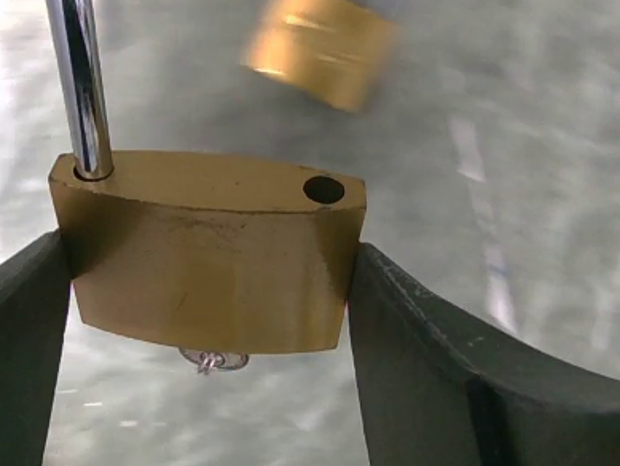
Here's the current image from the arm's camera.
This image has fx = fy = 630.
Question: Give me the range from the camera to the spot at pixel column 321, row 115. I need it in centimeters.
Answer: It's 21.0 cm away.

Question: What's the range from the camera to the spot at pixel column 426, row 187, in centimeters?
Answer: Its depth is about 22.5 cm.

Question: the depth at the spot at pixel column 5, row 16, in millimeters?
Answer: Maybe 181 mm.

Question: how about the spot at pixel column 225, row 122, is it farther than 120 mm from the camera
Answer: yes

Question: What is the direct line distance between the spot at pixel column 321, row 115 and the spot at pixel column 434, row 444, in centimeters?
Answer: About 14.1 cm, straight-line.

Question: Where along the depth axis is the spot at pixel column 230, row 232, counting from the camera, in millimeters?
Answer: 128 mm.

